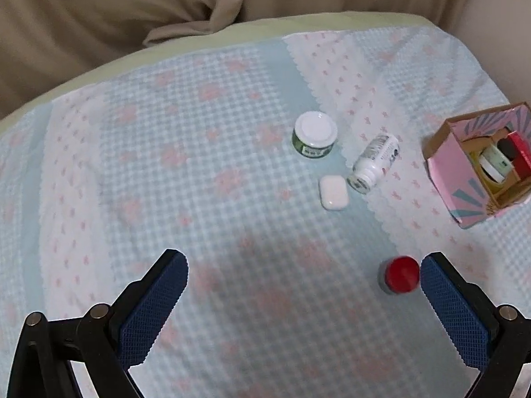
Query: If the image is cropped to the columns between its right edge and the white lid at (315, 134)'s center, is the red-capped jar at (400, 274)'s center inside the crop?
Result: Yes.
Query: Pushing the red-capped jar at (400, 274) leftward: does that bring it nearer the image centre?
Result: Yes.
